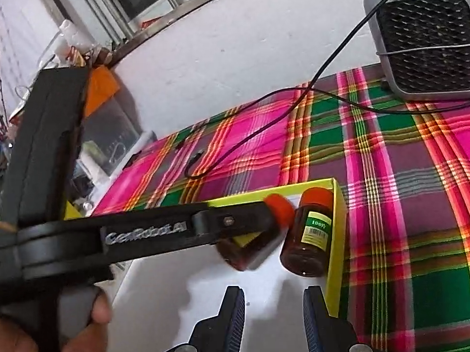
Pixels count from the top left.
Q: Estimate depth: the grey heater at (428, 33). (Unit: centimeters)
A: Around 21.5 centimeters.
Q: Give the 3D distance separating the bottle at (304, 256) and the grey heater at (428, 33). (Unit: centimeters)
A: Roughly 23.5 centimeters.
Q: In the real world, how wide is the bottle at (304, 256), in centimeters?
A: I'd put it at 2.6 centimeters.
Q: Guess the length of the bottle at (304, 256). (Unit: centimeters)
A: It comes to about 6.1 centimeters.
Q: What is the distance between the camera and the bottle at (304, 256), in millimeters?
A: It's about 178 millimeters away.
